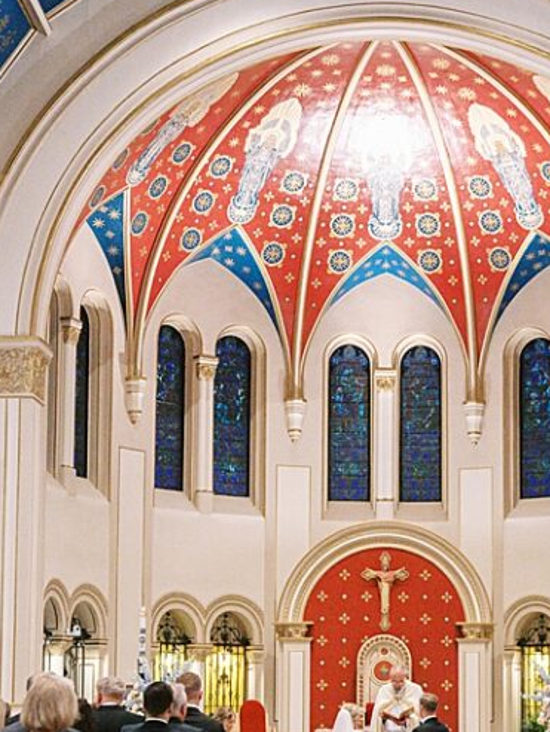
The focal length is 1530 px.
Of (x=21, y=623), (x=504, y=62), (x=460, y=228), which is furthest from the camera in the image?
(x=460, y=228)

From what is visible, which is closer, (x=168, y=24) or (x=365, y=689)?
(x=168, y=24)

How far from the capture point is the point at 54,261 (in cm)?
1796

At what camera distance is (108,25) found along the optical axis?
59.4ft

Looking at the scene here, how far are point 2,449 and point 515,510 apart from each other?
10171 millimetres

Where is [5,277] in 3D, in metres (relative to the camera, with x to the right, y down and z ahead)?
(-3.03, -0.98, 17.72)

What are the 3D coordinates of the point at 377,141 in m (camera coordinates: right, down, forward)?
(1.53, -3.32, 23.18)

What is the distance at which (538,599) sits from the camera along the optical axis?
23.8 m

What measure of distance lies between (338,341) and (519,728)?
6.93m

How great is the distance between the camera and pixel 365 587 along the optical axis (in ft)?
80.7

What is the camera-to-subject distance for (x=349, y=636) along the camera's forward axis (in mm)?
24439

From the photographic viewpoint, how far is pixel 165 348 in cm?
2438

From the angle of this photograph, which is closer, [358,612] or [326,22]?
[326,22]

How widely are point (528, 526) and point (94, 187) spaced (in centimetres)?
967

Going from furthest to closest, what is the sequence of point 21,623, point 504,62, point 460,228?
point 460,228
point 504,62
point 21,623

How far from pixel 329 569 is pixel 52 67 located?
32.5 ft

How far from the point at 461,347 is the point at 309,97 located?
208 inches

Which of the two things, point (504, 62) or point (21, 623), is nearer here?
point (21, 623)

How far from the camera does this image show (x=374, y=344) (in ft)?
83.1

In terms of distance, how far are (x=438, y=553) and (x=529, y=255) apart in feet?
16.3

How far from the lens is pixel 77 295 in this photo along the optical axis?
2142 centimetres

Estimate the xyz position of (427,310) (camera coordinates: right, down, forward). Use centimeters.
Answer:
(251, -91, 2532)

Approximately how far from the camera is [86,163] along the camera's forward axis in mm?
18033
